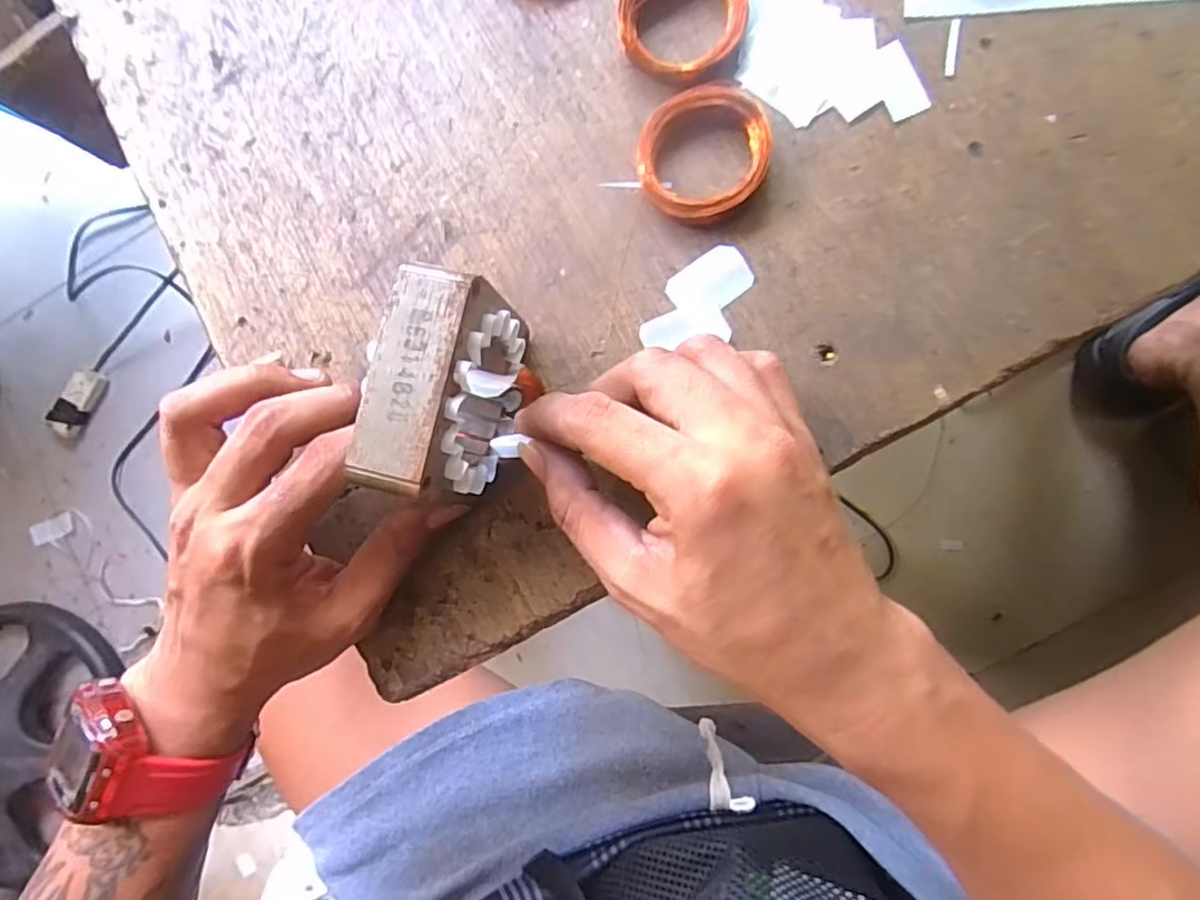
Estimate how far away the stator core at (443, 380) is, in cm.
22.6
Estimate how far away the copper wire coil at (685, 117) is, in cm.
25.5
